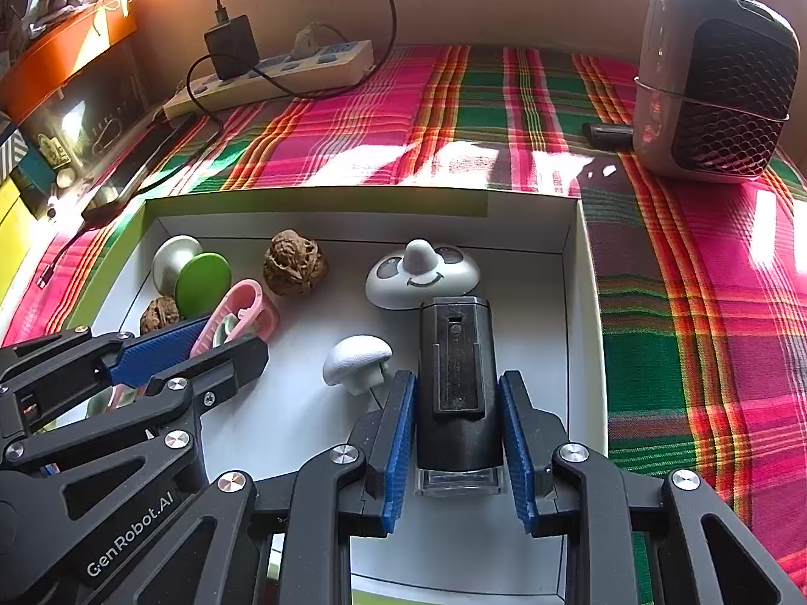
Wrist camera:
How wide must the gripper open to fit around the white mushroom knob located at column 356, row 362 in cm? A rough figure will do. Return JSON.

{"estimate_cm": 2}

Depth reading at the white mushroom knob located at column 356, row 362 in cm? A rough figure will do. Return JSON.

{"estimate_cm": 12}

